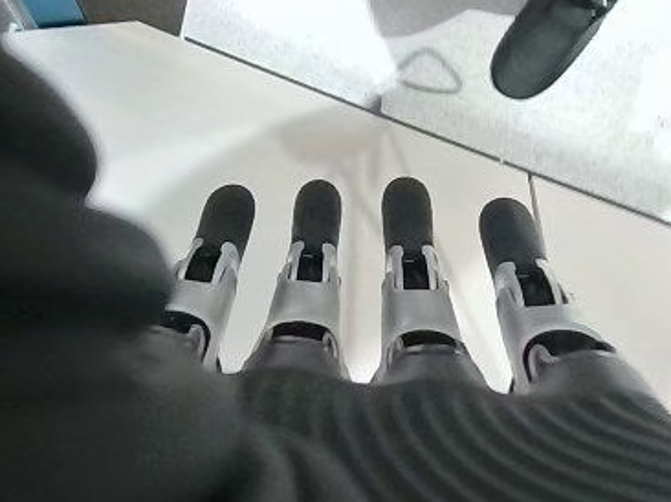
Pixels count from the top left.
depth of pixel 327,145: 15.2 inches.
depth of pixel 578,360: 3.5 inches.
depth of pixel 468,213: 14.2 inches.
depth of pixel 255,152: 13.5 inches.
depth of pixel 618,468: 2.6 inches.
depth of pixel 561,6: 18.5 inches.
